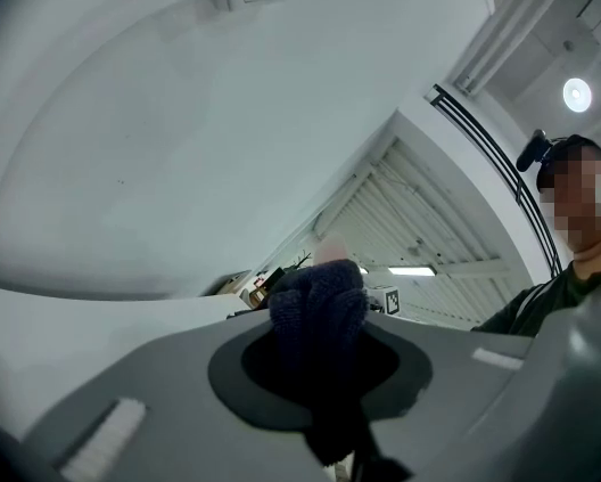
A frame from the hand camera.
**Question:** How far from the camera would you say pixel (385, 203) is, in centimeters? Roughly is fine. Number only.
**Answer:** 237

**Question:** Using depth, how far is pixel (290, 207) from pixel (217, 138), in centimeters? Roughly is fine. Number only.
**Answer:** 82

**Question:** closer to camera: pixel (236, 172) or pixel (454, 284)?
**Answer:** pixel (236, 172)

**Question:** Could you check which is nearer to the camera, pixel (411, 201) or pixel (290, 207)?
**Answer:** pixel (290, 207)

